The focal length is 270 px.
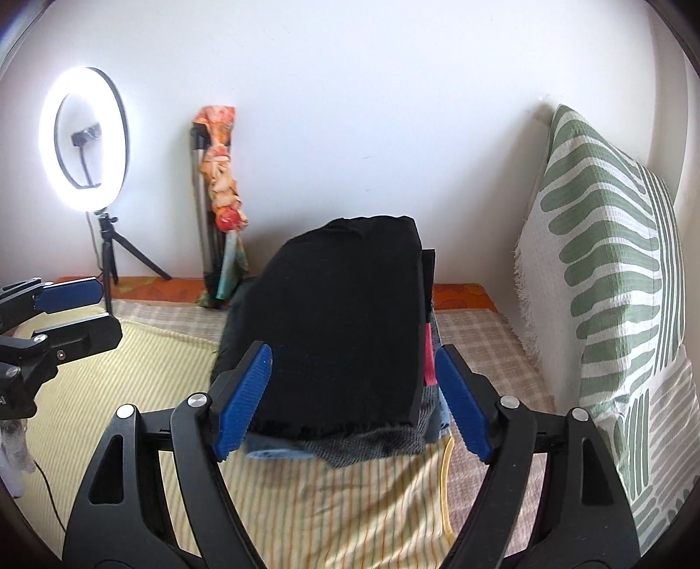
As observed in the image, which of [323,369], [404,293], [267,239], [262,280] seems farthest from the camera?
[267,239]

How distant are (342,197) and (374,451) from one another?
0.36 m

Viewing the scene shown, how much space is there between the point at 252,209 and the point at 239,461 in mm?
375

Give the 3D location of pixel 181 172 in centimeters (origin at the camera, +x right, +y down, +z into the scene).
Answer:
(-28.7, -17.3, 36.2)

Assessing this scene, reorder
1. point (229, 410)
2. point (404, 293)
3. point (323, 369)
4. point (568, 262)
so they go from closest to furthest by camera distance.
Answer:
1. point (229, 410)
2. point (323, 369)
3. point (404, 293)
4. point (568, 262)

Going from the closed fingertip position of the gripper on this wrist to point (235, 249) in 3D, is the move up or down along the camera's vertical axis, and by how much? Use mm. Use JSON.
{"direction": "up", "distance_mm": 76}

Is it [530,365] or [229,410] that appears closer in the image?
[229,410]

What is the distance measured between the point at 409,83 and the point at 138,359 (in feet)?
1.93

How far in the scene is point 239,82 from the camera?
11.53 inches

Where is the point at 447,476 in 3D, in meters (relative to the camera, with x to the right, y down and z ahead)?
(0.108, 0.226, 0.225)

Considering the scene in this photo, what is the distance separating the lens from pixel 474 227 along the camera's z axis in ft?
1.54

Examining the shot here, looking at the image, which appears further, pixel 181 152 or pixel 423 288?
pixel 181 152

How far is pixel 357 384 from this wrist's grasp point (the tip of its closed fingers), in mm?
64

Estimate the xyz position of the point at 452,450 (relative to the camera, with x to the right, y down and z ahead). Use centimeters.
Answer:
(11.6, 20.2, 24.6)

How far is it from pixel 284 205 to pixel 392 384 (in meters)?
0.34

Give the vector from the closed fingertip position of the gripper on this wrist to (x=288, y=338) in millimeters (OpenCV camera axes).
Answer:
(-53, 15, 84)

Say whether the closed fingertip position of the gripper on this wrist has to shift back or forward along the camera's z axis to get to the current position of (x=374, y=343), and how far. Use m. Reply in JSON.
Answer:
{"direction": "forward", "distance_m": 0.076}

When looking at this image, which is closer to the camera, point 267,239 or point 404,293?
point 404,293

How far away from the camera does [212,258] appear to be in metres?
0.38

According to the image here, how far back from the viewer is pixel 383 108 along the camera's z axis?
13.40 inches

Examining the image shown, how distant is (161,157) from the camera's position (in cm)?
34.0

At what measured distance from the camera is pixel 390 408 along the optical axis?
16.3 cm

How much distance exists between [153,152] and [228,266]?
10.00 inches

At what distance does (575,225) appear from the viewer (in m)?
0.30

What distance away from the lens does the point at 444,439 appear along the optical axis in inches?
10.17

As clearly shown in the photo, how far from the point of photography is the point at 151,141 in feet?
1.04

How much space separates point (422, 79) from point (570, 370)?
501mm
